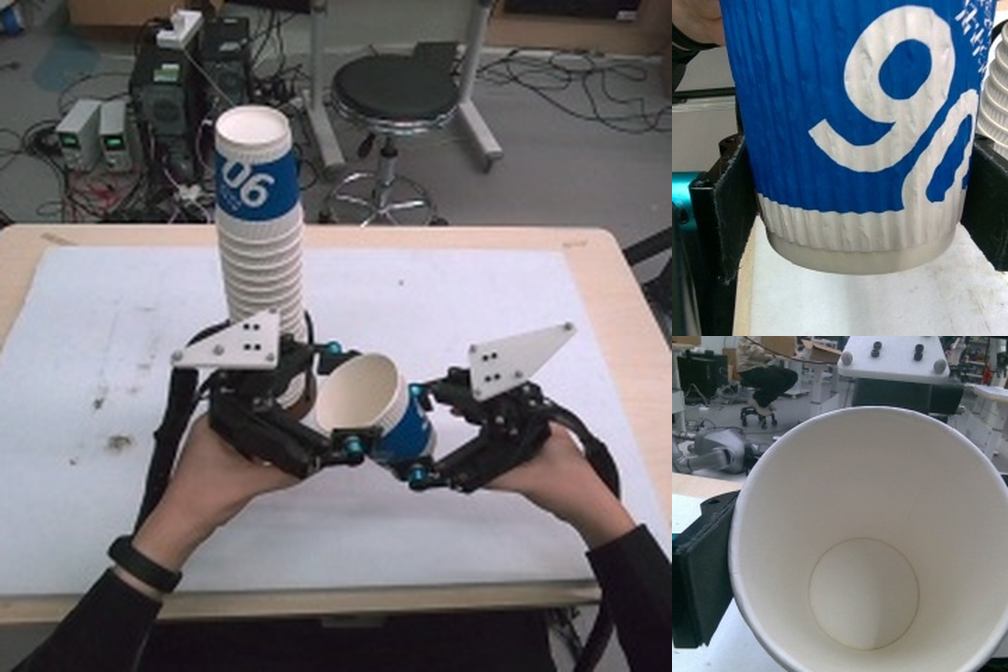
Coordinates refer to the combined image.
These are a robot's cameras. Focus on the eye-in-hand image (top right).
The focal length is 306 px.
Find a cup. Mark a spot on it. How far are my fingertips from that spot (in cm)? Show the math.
Where the fingertips would meet: at (853, 185), depth ≈ 11.2 cm
Cup: at (847, 105), depth ≈ 6.5 cm
Forward = object depth − fingertip depth = 6.5 − 11.2 = -4.7 cm
Right of the fingertips ≈ -0.5 cm
Down from the fingertips ≈ -2.0 cm
Total distance = √(forward² + right² + down²) = √((-4.7)² + (-0.5)² + (-2.0)²) = 5.1 cm
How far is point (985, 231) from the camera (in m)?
0.087
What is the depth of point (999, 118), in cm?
23.2
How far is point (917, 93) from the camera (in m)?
0.065
